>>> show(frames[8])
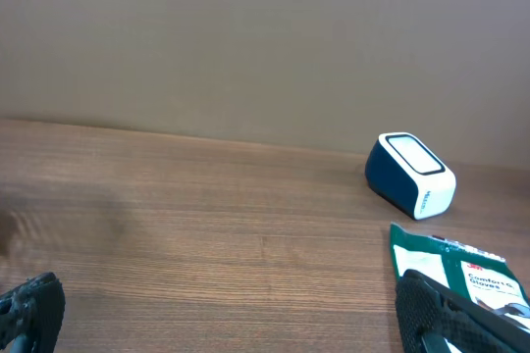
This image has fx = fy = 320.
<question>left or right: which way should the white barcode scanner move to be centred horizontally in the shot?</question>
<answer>left</answer>
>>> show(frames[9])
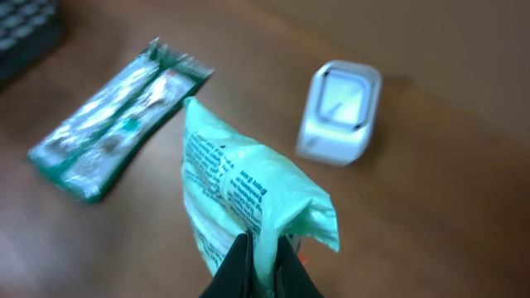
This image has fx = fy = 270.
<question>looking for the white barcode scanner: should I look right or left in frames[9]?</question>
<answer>right</answer>
